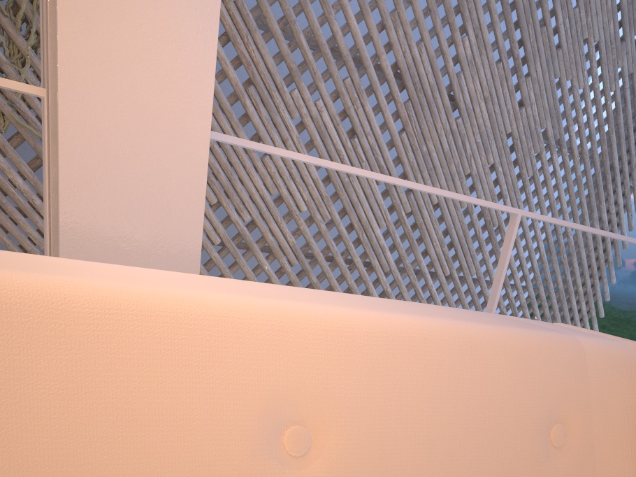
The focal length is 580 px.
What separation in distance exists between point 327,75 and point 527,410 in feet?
7.94

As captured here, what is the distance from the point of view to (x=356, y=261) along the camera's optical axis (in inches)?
112

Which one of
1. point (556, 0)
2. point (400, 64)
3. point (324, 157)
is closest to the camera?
point (324, 157)

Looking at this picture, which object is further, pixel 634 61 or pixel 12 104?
pixel 634 61

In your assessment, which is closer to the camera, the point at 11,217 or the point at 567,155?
the point at 11,217

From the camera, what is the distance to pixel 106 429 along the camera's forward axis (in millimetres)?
283

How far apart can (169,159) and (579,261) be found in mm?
3734

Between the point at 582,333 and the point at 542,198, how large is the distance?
125 inches

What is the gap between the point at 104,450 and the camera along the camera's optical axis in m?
0.28

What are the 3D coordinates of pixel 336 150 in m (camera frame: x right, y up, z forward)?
(0.08, 0.33, 2.74)

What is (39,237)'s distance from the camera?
209 centimetres

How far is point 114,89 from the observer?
0.66 meters

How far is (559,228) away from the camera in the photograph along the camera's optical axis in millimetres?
3653

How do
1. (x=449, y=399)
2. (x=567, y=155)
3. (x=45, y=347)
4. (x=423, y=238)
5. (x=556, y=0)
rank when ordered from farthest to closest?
(x=567, y=155), (x=556, y=0), (x=423, y=238), (x=449, y=399), (x=45, y=347)

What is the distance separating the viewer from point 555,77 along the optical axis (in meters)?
3.44

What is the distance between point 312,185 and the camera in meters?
2.67

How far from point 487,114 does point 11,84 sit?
9.07ft

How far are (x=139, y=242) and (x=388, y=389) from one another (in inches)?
15.5

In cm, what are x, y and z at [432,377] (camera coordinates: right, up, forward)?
(8, -9, 40)

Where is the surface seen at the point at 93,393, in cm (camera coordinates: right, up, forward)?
(-11, -7, 29)

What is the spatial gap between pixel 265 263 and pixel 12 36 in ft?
3.51

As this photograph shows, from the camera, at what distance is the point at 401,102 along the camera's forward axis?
2.89 meters

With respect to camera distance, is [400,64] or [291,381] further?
[400,64]
